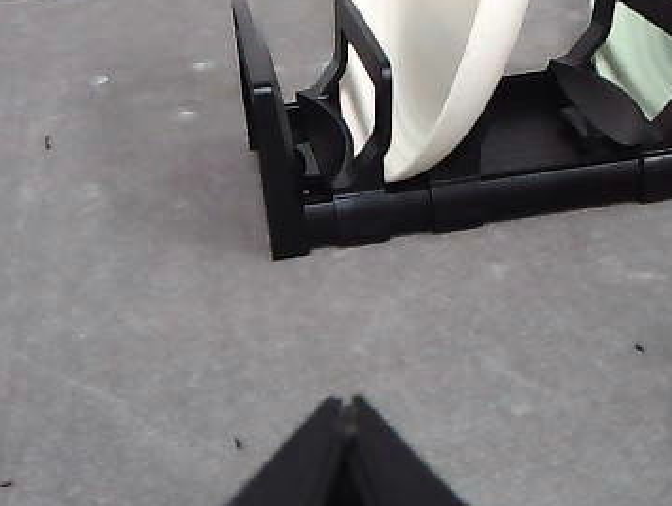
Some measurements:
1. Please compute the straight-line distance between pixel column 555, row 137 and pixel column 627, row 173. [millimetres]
60
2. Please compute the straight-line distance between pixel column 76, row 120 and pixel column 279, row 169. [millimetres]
198
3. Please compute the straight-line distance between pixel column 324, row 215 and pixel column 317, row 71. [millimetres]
197
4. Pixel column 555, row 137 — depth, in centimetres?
43.4
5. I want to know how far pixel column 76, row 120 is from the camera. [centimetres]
49.4
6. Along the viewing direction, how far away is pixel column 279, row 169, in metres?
0.347
